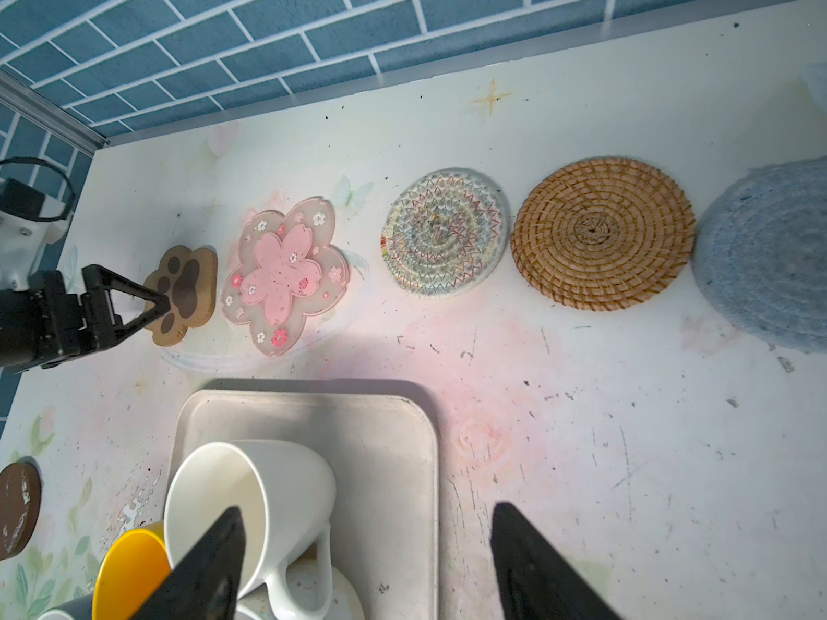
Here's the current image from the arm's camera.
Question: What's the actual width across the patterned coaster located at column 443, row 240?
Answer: 0.106 m.

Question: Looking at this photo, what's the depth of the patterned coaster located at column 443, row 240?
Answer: 0.299 m.

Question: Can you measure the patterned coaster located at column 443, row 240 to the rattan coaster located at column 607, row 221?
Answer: 0.115 m.

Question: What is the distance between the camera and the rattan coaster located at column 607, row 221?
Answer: 0.249 m.

